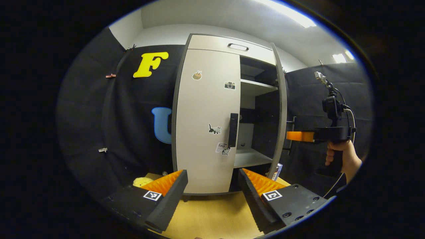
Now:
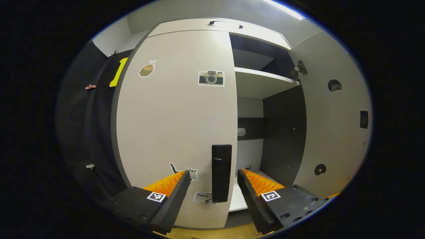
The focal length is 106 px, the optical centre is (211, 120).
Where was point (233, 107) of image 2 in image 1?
[238, 99]
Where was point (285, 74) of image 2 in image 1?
[270, 82]
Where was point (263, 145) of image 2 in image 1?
[253, 128]
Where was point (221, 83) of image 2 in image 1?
[234, 88]
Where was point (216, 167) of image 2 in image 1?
[231, 123]
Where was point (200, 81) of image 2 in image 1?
[225, 87]
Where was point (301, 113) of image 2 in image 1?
[277, 106]
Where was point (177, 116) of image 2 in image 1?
[214, 101]
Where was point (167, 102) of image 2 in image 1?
[210, 94]
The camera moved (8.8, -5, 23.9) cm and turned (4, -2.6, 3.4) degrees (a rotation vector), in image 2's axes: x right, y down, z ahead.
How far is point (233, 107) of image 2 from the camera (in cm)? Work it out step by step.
Match in image 1: (238, 99)
Lens distortion: small
Corrected for the turn = (238, 99) rotated by (-4, 2.6, -3.4) degrees = (242, 105)
Parallax in x = 242 − 233 = 9 px, too small to triangulate
Depth by eye ≈ 19.2 cm
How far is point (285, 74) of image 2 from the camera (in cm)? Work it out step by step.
Match in image 1: (270, 82)
Lens distortion: too large to triangulate
Depth by eye ≈ 29.1 cm
